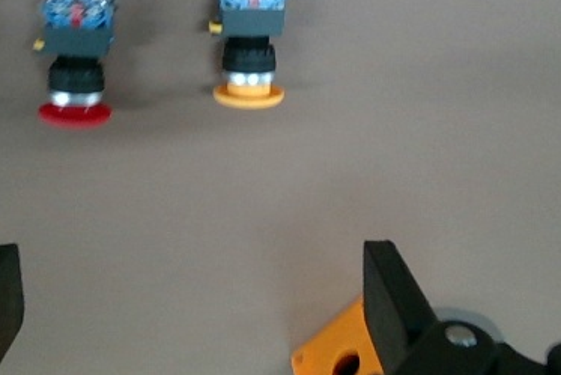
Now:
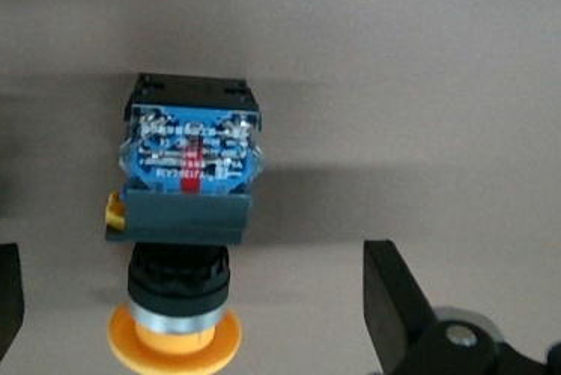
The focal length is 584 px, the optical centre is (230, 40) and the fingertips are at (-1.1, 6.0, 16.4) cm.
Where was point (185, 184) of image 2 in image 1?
[251, 3]
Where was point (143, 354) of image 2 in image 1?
[232, 96]
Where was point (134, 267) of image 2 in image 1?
[225, 52]
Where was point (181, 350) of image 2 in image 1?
[253, 94]
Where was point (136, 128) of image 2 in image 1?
out of view
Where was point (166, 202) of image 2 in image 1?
[242, 14]
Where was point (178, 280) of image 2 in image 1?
[249, 55]
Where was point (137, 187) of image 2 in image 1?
[227, 6]
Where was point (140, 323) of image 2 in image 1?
[230, 81]
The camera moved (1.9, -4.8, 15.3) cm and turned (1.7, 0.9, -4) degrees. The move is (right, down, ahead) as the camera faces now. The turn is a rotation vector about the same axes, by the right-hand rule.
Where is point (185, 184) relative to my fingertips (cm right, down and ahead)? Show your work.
Same point in image 1: (251, 3)
Lens distortion: small
Corrected for the turn = (251, 3) rotated by (-1.7, -0.9, 4) degrees = (244, 22)
Parallax in y = 22 − 184 = -162 px
Pixels from centre = 22 − 40 = -18 px
Depth = (focal length × move down − pixels from centre × move ahead) / parallax = (584 × (-4.8) − (-18) × 15.3) / (-162) = (-2803.2 − (-275.4)) / (-162) = -2527.8 / (-162) = 15.6 cm
Right of the camera = (x − centre x) × depth / focal length = (185 − 230) × 15.6 / 584 = -1.2 cm
Down from the camera = (y − centre y) × depth / focal length = (184 − 40) × 15.6 / 584 = 3.8 cm
From the fingertips = (right, down, depth) − fingertips = (-1.2, 3.8, 15.6) − (-1.1, 6.0, 16.4) = (-0.1, -2.2, -0.8) cm
Between the fingers? no
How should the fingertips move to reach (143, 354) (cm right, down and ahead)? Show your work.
Same point in image 1: (232, 96)
Lens distortion: small
Corrected for the turn = (232, 96) rotated by (-1.7, -0.9, 4) degrees = (218, 113)
Parallax in y = 113 − 354 = -241 px
Pixels from centre = 113 − 40 = 73 px
Depth = (focal length × move down − pixels from centre × move ahead) / parallax = (584 × (-4.8) − 73 × 15.3) / (-241) = (-2803.2 − 1116.9) / (-241) = -3920.1 / (-241) = 16.3 cm
Right of the camera ≈ -2.5 cm
Down from the camera ≈ 8.9 cm
From the fingertips = (right, down, depth) − fingertips = (-2.5, 8.9, 16.3) − (-1.1, 6.0, 16.4) = (-1.4, 2.9, -0.1) cm
Between the fingers? no
